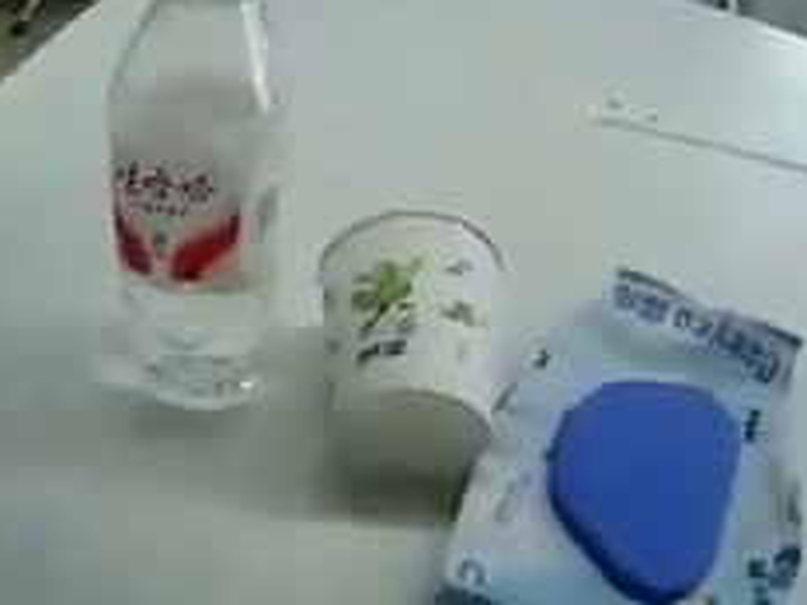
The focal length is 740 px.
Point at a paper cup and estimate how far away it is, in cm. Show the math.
Location: (415, 276)
Edges: (412, 213), (412, 474)
Size in the image = 474 - 213 = 261 px
True size: about 9.3 cm
Distance from the camera = focal length * true size / size in the image = 740 * 9.3 / 261 = 26.4 cm
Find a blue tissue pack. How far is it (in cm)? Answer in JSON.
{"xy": [624, 530], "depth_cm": 24.9}
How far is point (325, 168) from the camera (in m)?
0.405
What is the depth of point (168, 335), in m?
0.229
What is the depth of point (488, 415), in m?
0.236
